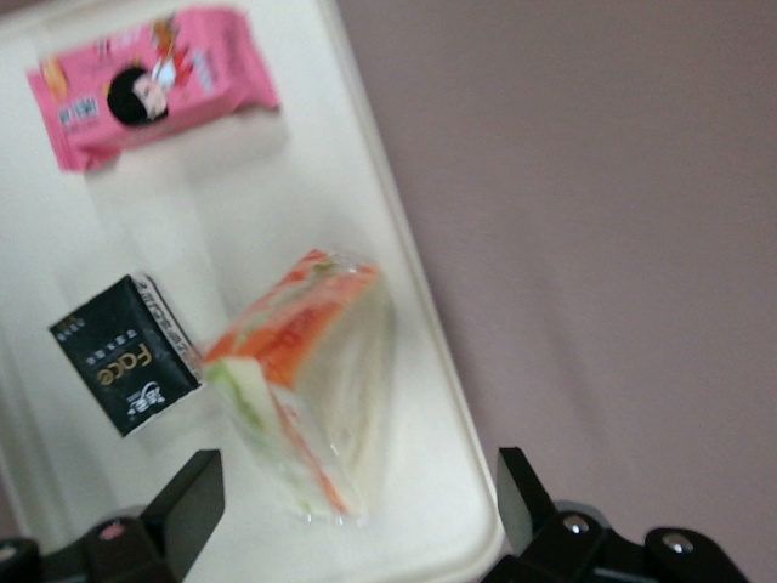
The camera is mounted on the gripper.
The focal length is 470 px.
The fingertips would come level with the sandwich at 311,388 after a forward move of 32 mm.
From the current fingertip position, the pink snack packet at 152,85 is reached by moving 113 mm left, 147 mm up and 99 mm forward.
Distance from the claw tips to the tray at 412,364 is estimated at 119 mm.
Moving straight along its axis, the tool tip reaches the level of the black carton at 122,355 after 93 mm.
